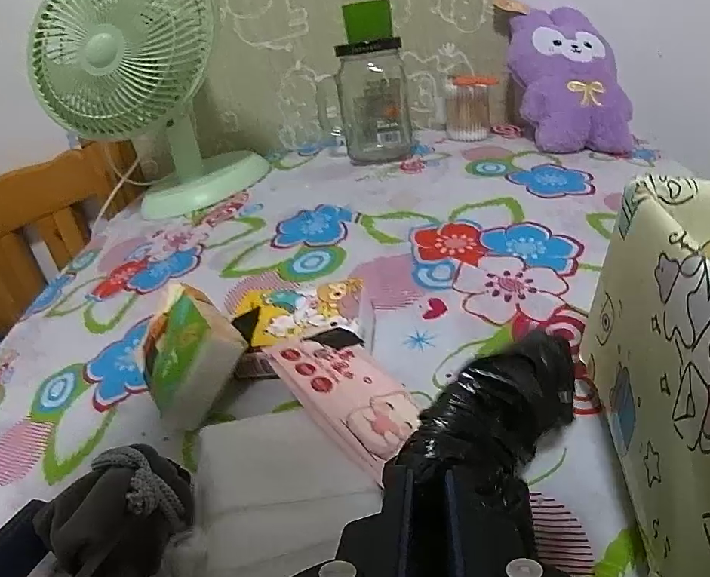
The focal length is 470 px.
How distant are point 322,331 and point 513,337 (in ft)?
0.312

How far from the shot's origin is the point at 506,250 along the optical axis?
11.74 inches

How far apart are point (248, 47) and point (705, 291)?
2.057 ft

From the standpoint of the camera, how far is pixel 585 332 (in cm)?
17.6

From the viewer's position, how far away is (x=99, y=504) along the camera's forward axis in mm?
117

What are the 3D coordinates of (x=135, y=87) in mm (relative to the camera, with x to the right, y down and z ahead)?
(-219, -202, 392)

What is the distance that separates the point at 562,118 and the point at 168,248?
1.381 feet

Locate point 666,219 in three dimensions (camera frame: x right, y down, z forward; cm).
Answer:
(8.4, -2.3, 10.7)

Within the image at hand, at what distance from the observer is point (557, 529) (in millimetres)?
134

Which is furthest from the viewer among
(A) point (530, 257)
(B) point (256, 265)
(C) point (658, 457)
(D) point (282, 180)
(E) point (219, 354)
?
(D) point (282, 180)

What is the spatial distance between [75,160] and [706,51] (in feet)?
3.117

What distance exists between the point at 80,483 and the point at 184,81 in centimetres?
40.0

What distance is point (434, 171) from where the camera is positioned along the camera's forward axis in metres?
0.453

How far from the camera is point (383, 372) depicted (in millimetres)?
189

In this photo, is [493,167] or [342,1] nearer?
[493,167]

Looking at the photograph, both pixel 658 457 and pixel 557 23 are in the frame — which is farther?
pixel 557 23

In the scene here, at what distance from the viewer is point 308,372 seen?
7.41 inches

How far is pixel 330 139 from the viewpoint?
2.060 feet

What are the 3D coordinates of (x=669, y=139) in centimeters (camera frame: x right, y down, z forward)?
(46.1, -25.0, 56.7)

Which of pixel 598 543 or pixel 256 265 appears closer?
pixel 598 543

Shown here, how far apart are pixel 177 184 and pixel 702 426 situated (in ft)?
1.870

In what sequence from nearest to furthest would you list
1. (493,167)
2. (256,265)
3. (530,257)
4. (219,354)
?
(219,354) < (530,257) < (256,265) < (493,167)

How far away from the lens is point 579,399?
18.1cm
